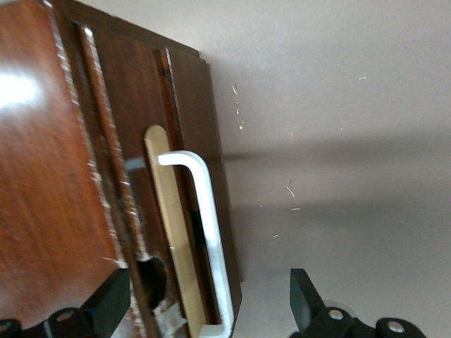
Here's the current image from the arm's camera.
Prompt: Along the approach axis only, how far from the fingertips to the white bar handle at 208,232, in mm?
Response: 39 mm

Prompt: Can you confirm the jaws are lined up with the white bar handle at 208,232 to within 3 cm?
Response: Yes

